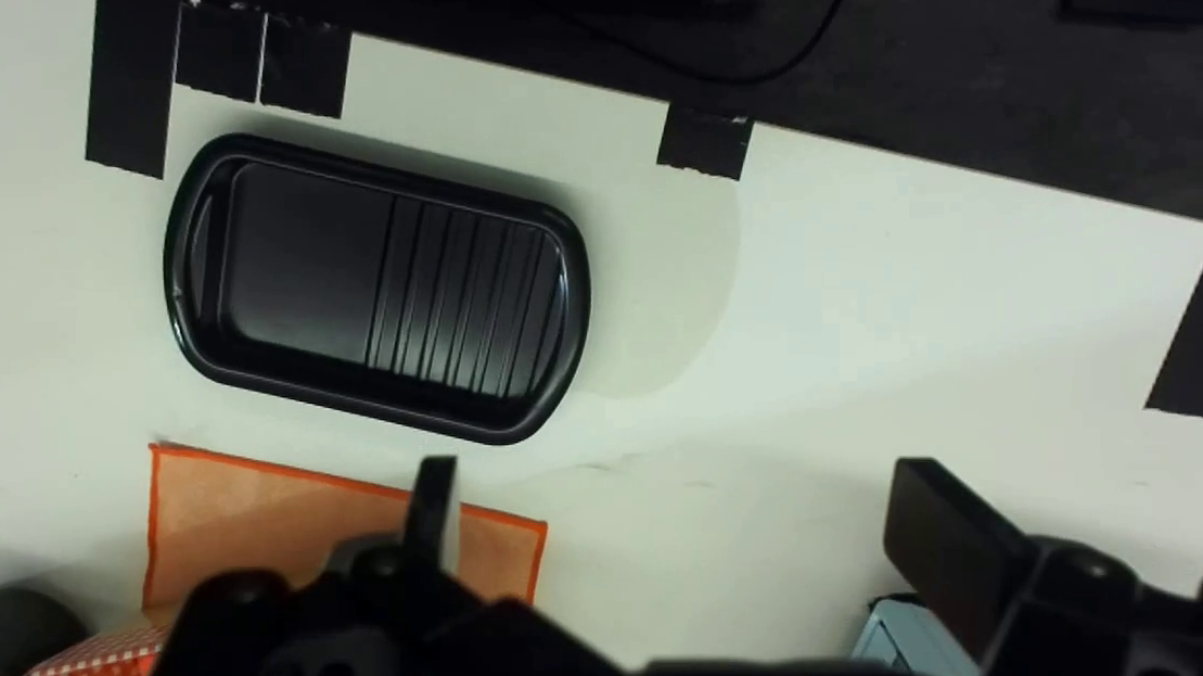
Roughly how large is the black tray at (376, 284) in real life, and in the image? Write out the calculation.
Actual size ≈ 25.5 cm
Edge pixels: (166, 243), (583, 338)
Apparent size = √((583 − 166)² + (338 − 243)²) = 428 px
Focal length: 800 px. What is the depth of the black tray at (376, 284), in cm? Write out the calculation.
Depth = focal length × actual size / apparent size = 800 × 25.5 / 428 = 47.7 cm
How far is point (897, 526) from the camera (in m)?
0.16
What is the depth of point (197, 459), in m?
0.55
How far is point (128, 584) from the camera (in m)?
0.58
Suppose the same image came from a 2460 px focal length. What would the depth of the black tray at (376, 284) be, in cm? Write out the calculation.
Depth = focal length × actual size / apparent size = 2460 × 25.5 / 428 = 146.6 cm
